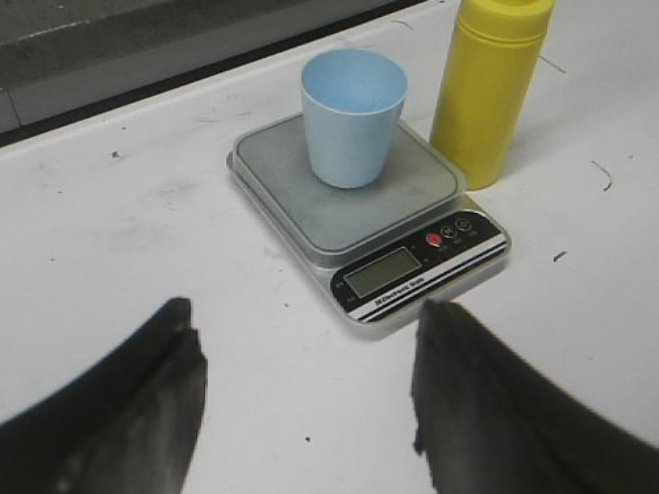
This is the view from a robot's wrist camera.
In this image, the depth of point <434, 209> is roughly 47.8cm.
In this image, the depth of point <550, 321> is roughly 45.9cm.
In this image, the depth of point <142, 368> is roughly 9.1cm.
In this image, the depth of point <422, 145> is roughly 51.9cm.
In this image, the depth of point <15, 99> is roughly 53.3cm.
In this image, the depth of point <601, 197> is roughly 54.2cm.
